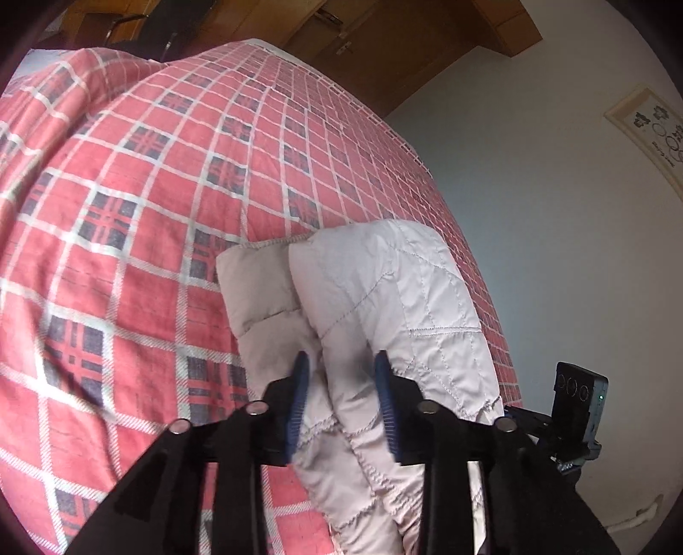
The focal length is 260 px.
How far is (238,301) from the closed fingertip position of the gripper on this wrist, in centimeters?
6.2

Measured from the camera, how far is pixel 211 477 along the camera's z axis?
105mm

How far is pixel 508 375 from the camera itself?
0.556 metres

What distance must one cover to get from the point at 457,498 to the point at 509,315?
1338mm

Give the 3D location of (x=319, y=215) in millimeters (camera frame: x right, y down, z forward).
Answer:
(-25, -89, 300)

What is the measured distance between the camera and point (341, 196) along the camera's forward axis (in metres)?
0.359

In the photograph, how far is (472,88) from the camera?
153.8 cm

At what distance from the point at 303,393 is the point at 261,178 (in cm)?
24.4

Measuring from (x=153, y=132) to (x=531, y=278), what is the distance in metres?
1.428

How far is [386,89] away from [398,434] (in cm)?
298.7

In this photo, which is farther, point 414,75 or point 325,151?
point 414,75

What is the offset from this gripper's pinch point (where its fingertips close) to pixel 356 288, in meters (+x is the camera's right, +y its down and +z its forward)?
(0.008, -0.036, 0.008)

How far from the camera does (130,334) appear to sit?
0.114m

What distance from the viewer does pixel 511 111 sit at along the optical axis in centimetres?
123.4

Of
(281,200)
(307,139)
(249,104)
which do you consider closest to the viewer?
(281,200)

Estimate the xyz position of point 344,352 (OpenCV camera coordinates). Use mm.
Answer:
(1, 28, 120)

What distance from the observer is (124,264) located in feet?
0.415

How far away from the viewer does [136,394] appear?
4.01 inches

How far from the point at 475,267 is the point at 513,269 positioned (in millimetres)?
560

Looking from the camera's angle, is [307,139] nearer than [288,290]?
No

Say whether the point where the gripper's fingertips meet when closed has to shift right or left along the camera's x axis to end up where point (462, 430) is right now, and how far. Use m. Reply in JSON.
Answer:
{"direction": "right", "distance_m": 0.035}

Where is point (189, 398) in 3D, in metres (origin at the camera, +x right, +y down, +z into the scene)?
(-0.087, 0.061, 0.123)

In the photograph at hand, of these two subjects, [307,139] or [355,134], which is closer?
[307,139]

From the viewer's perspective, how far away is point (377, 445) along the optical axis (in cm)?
10.4

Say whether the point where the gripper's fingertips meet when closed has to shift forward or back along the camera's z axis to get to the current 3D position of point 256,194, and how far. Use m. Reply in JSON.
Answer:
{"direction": "forward", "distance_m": 0.112}

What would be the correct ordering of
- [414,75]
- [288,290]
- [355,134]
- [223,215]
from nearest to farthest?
[288,290]
[223,215]
[355,134]
[414,75]

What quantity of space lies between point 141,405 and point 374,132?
933 mm
